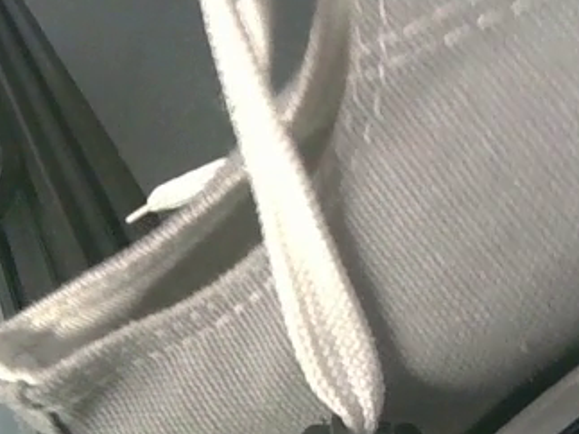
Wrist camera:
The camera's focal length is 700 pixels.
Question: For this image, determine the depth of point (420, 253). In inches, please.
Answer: About 3.4 inches.

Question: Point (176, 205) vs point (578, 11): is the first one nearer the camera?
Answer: No.

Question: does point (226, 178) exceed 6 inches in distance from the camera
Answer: No.

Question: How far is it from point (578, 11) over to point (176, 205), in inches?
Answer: About 6.6 inches.

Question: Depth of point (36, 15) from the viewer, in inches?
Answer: About 14.7 inches.

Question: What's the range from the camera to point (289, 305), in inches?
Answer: About 3.7 inches.

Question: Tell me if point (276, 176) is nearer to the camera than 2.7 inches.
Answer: No.

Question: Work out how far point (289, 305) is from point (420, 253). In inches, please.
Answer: About 0.7 inches.

